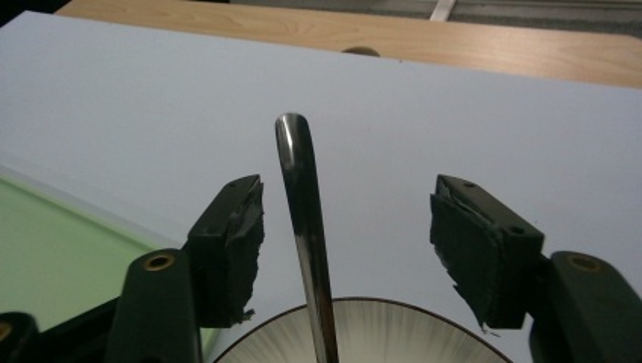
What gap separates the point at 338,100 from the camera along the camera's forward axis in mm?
281

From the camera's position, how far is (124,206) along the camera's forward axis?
0.256 meters

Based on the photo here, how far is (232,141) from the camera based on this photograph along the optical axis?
276 mm

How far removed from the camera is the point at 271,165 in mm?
254

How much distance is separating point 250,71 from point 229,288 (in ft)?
0.948

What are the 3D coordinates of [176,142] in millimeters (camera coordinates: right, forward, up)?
(-125, 286, 35)

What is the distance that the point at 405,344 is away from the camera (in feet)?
0.512

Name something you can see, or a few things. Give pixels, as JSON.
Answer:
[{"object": "spoon", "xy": [306, 227]}]

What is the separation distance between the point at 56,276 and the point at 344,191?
210 mm

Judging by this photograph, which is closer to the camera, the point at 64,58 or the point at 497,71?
the point at 497,71

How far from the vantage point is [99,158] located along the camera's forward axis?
293mm

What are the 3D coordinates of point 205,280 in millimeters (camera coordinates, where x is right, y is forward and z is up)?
(-25, 72, -22)

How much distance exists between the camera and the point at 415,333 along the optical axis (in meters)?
0.154

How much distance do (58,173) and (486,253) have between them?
348 millimetres

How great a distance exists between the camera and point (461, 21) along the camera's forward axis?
1.353 metres

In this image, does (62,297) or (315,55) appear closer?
(62,297)

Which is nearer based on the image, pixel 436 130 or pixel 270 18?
pixel 436 130

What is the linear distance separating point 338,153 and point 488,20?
1430mm
